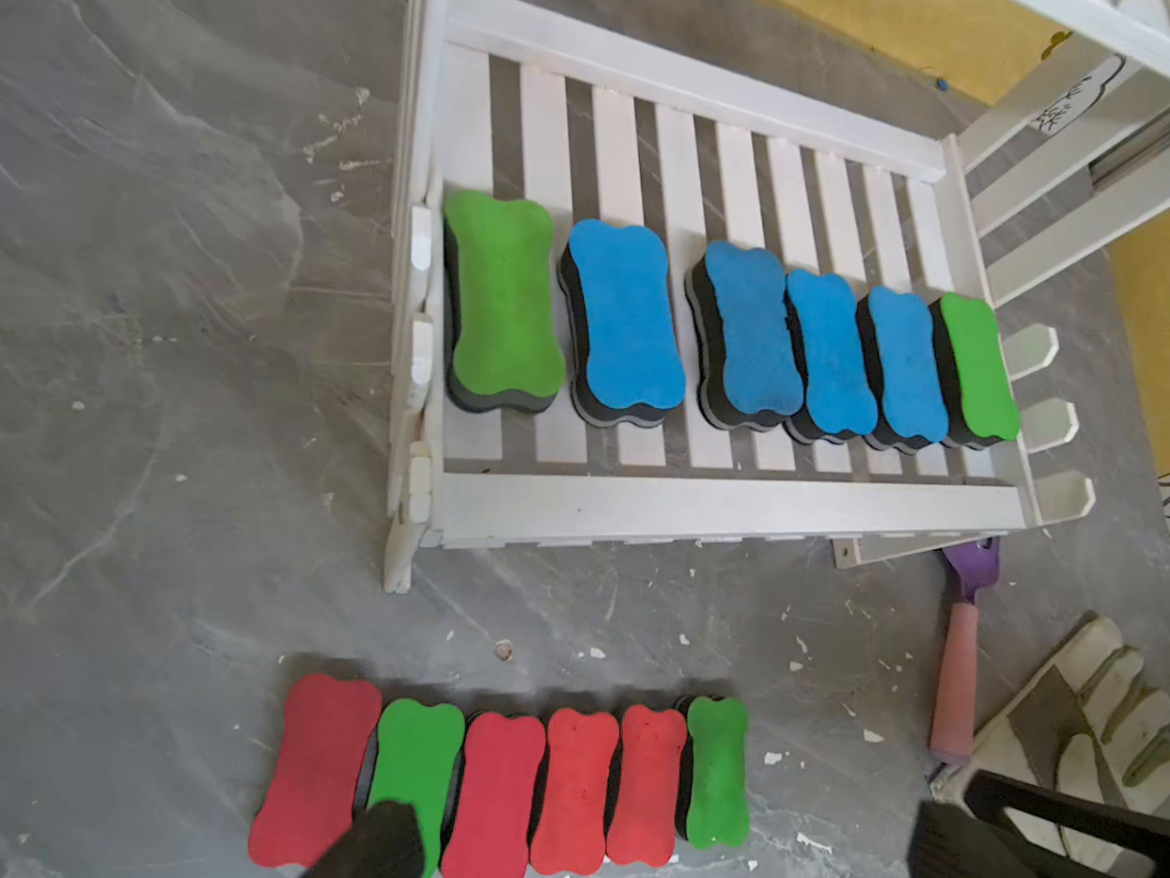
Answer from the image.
[request] How much jaw opening does the outermost red eraser at (304, 818) require in m?
[reply] about 0.034 m
[request] How much is the distance from the outermost red eraser at (304, 818) to the green eraser at (717, 716) in m?
[reply] about 0.203 m
[request] For this image, determine the depth of the green eraser at (717, 716). In m, please.
[reply] about 0.352 m
